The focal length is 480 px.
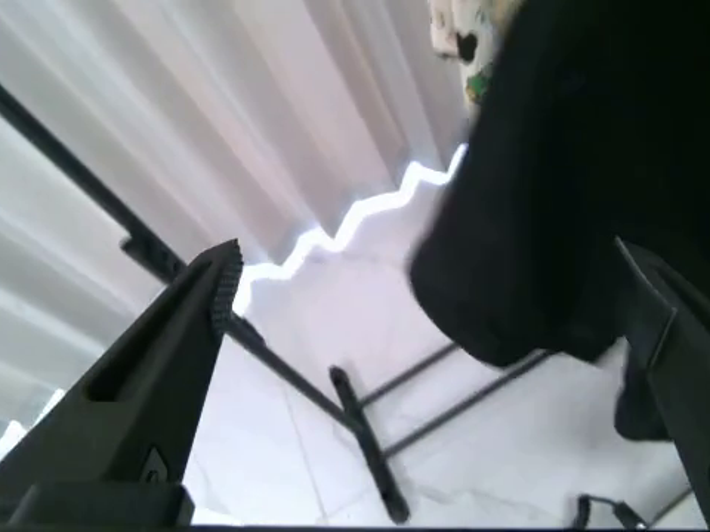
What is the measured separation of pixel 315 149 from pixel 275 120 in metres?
0.157

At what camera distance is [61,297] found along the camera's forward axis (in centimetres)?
136.2

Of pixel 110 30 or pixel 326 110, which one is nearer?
pixel 110 30

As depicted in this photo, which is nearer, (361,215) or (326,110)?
(326,110)

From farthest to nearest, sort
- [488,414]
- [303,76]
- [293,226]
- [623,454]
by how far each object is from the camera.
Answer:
[293,226] > [303,76] > [488,414] > [623,454]

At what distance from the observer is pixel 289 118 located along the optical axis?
128.8 centimetres

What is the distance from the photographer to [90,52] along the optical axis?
1.022 m

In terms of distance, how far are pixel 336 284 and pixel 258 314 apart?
0.255 meters

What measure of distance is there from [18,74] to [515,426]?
124.6 centimetres

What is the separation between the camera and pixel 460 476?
970 millimetres

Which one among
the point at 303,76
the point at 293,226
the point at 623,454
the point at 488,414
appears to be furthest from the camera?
the point at 293,226

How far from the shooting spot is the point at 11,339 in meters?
1.371

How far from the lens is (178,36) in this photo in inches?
41.78

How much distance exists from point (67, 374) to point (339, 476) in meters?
0.963

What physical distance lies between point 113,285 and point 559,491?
4.107 ft

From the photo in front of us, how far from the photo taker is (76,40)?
3.280 ft

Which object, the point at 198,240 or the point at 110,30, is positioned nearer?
the point at 110,30

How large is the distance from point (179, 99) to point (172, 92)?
23 millimetres

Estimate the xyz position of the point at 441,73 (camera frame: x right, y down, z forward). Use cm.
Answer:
(24.7, -54.1, 133.2)

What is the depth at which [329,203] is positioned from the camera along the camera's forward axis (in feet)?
4.950

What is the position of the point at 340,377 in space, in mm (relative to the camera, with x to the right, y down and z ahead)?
(-31, 280, 1204)

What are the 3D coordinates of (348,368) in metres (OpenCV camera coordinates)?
(-0.012, 0.264, 1.235)

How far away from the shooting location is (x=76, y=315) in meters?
1.412
